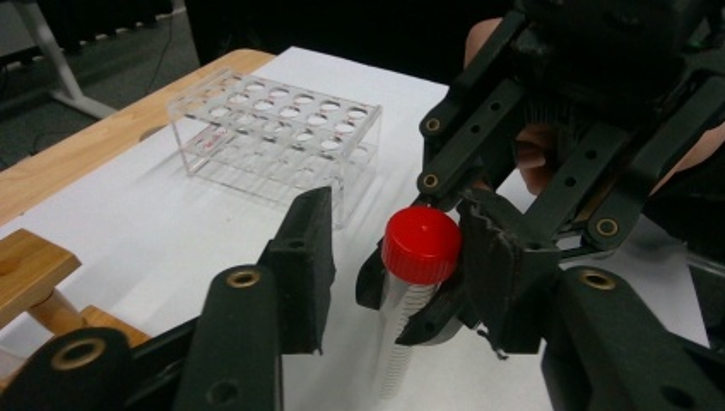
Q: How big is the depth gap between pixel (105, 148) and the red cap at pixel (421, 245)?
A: about 29.1 cm
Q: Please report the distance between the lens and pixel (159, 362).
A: about 6.5 cm
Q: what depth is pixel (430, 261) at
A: about 9.8 cm
